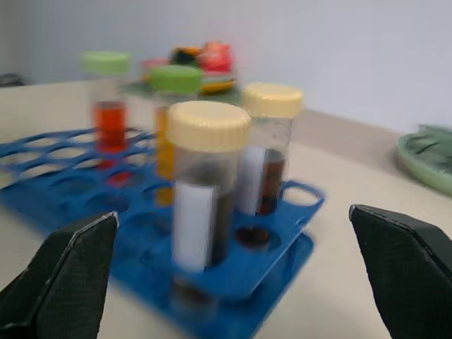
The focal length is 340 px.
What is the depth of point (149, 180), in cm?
24.0
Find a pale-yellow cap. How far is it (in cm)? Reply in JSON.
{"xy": [201, 126], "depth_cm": 12.6}
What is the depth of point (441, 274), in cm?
6.4
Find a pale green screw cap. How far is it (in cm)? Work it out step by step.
Location: (104, 63)
Endpoints: (81, 63), (129, 63)
Size in pixels = 129 - 81 = 48 px
True size ~ 3.5 cm
Depth = focal length * true size / size in pixels = 340 * 3.5 / 48 = 24.8 cm
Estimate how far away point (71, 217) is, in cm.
20.6
